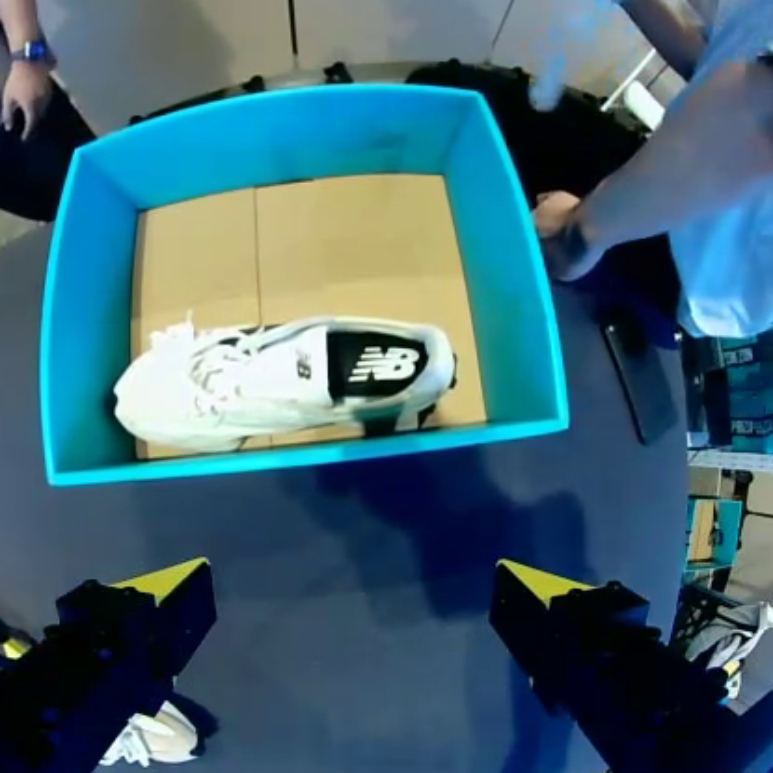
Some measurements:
Query: Before the grasp: does the white sneaker at column 209, row 390 fit within a 40 mm grip aperture? (Y/N)
Result: N
Query: Estimate the dark insole's real width, not how big it looks in the image.
Result: About 43 mm
Query: Find the depth of the shoe at column 168, row 729.
Result: About 297 mm
Query: How far is the white sneaker at column 209, row 390 located from the teal shoebox at column 338, row 129?
Result: About 266 mm
